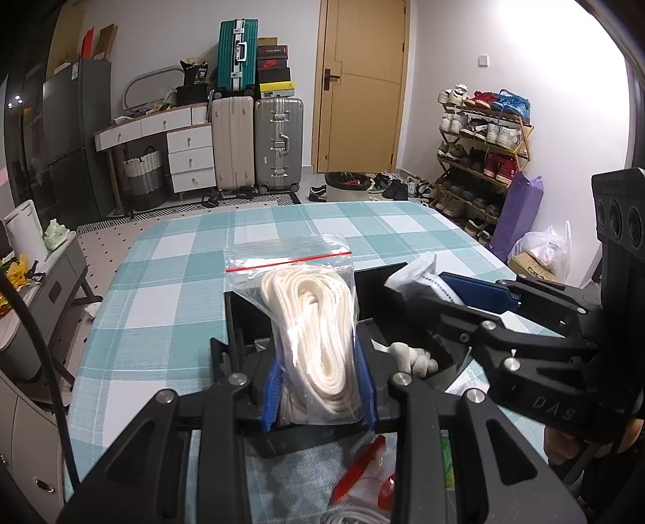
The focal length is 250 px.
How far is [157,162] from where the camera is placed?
1.454 metres

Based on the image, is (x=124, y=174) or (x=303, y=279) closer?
(x=303, y=279)

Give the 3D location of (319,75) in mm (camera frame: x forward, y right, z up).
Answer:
(1709, -18, 1710)

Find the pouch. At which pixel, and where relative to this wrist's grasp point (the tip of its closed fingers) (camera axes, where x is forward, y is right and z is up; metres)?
(415, 270), offset (0.002, 0.054, 0.033)

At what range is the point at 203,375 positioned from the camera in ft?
0.651

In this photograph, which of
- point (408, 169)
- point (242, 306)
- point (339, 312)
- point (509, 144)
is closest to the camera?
point (339, 312)

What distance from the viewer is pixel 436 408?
6.1 centimetres

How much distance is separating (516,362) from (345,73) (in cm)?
247.7

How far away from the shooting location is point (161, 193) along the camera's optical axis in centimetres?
158.5

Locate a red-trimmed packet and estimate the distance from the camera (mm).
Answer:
(363,472), 126 mm

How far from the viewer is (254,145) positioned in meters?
1.589

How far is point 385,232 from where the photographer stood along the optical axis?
0.452 meters

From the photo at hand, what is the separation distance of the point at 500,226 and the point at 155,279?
1.549m

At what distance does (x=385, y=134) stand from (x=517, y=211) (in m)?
1.675

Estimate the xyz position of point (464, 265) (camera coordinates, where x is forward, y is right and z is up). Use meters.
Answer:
(0.381, 0.250, 0.005)

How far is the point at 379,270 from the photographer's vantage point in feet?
0.757

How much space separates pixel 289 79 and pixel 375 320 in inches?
73.50

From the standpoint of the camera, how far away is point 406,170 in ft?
7.850

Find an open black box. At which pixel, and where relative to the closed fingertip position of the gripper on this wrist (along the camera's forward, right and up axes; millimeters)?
(242, 323), offset (78, -69, -14)

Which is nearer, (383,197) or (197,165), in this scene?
(197,165)
